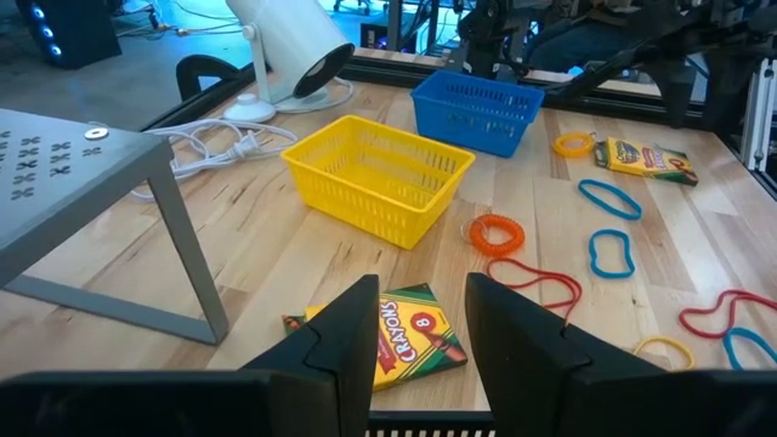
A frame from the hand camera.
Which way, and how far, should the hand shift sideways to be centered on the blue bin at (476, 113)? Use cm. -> right: 9.0 cm
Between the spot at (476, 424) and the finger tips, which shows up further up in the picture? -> the finger tips
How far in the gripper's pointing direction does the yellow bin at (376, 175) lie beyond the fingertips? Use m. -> 0.335 m
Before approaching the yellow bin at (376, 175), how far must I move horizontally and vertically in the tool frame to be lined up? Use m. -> left: 0.027 m, then down: 0.046 m
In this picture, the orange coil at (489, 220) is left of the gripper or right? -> right
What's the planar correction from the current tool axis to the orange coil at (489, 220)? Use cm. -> right: 8.6 cm, then down: 7.5 cm
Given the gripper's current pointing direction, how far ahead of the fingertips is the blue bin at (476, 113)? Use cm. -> 38.8 cm
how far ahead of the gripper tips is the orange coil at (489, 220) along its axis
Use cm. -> 26.9 cm
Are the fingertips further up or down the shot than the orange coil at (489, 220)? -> down
